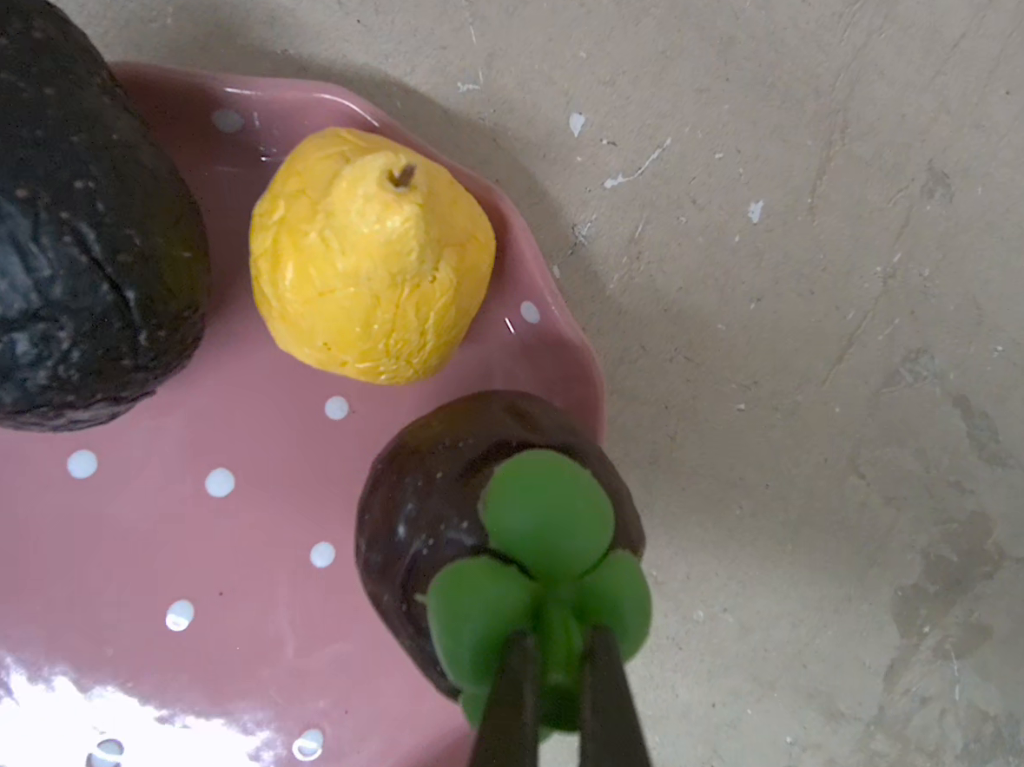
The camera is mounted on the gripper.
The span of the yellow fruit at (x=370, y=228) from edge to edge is 52 mm.
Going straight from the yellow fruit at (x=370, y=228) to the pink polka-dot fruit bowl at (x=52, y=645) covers 125 mm.
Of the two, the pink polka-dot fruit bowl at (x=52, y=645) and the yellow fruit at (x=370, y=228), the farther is the pink polka-dot fruit bowl.
